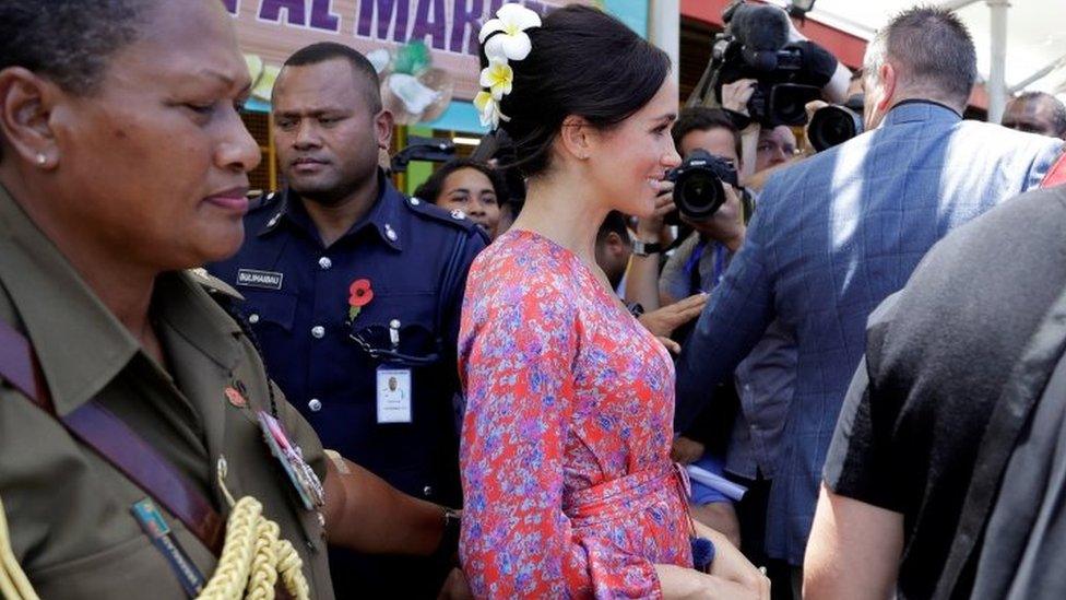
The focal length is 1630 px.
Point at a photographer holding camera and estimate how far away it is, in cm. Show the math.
Position in the image: (699, 274)
Edges: (686, 110), (771, 576)
Size in the image = sqrt((771 - 686)^2 + (576 - 110)^2) = 474 px
Physical size ≈ 97.4 cm
Distance from the camera = focal length * physical size / size in the image = 1630 * 97.4 / 474 = 334.9 cm
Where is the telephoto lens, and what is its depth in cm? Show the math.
Position in the image: (701, 184)
Edges: (685, 216), (715, 156)
Size in the image = sqrt((715 - 685)^2 + (216 - 156)^2) = 67 px
Physical size ≈ 13.9 cm
Distance from the camera = focal length * physical size / size in the image = 1630 * 13.9 / 67 = 338.2 cm
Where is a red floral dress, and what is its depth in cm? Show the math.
Position in the image: (564, 434)
Edges: (528, 234), (590, 595)
Size in the image = sqrt((590 - 528)^2 + (595 - 234)^2) = 366 px
Physical size ≈ 52.3 cm
Distance from the camera = focal length * physical size / size in the image = 1630 * 52.3 / 366 = 232.9 cm
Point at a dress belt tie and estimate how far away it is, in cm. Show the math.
Position in the image: (626, 494)
Edges: (564, 513), (687, 475)
Size in the image = sqrt((687 - 564)^2 + (513 - 475)^2) = 129 px
Physical size ≈ 18.9 cm
Distance from the camera = focal length * physical size / size in the image = 1630 * 18.9 / 129 = 238.8 cm
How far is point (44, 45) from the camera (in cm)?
182.2
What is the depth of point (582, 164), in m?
2.517
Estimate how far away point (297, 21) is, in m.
3.900
